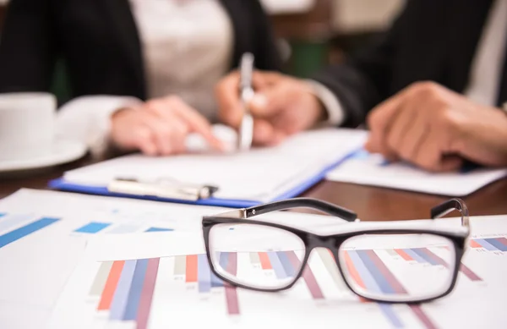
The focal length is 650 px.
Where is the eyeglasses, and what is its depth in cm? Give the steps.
Pixel: (349, 246)
Opposite edges: (204, 241), (460, 256)
Size in pixels = sqrt((460 - 204)^2 + (256 - 241)^2) = 256 px
True size: about 15.5 cm
Depth = focal length * true size / size in pixels = 650 * 15.5 / 256 = 39.4 cm
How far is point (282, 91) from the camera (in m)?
0.741
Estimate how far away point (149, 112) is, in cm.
67.6
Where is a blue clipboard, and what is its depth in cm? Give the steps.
Pixel: (208, 200)
Opposite edges: (48, 185), (357, 150)
Size in pixels = sqrt((357 - 48)^2 + (185 - 150)^2) = 311 px
True size: about 25.4 cm
Depth = focal length * true size / size in pixels = 650 * 25.4 / 311 = 53.1 cm
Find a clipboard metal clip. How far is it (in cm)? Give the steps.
Pixel: (162, 189)
Opposite edges: (107, 185), (215, 191)
Size in pixels = sqrt((215 - 107)^2 + (191 - 185)^2) = 108 px
True size: about 8.5 cm
Depth = focal length * true size / size in pixels = 650 * 8.5 / 108 = 51.2 cm
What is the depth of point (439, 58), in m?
0.852
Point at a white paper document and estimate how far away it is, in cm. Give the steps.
Pixel: (236, 167)
Opposite edges: (66, 179), (362, 141)
Size in pixels = sqrt((362 - 66)^2 + (179 - 141)^2) = 298 px
True size: about 26.6 cm
Depth = focal length * true size / size in pixels = 650 * 26.6 / 298 = 58.0 cm
